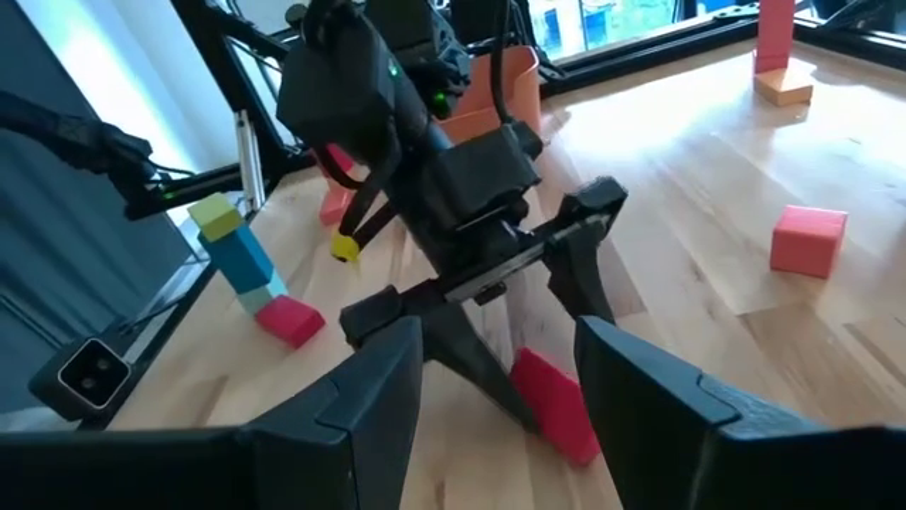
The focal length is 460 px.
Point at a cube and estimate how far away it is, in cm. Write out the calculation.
Location: (288, 318)
Edge pixels: (278, 338), (300, 304)
Apparent size = sqrt((300 - 278)**2 + (338 - 304)**2) = 40 px
True size ~ 3.2 cm
Depth = focal length * true size / apparent size = 460 * 3.2 / 40 = 36.8 cm
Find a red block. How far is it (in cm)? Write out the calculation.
Location: (548, 390)
Edge pixels: (525, 348), (590, 461)
Apparent size = sqrt((590 - 525)**2 + (461 - 348)**2) = 130 px
True size ~ 6.3 cm
Depth = focal length * true size / apparent size = 460 * 6.3 / 130 = 22.3 cm
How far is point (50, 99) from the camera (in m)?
2.128
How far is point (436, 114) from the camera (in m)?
0.315
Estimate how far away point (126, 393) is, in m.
0.369
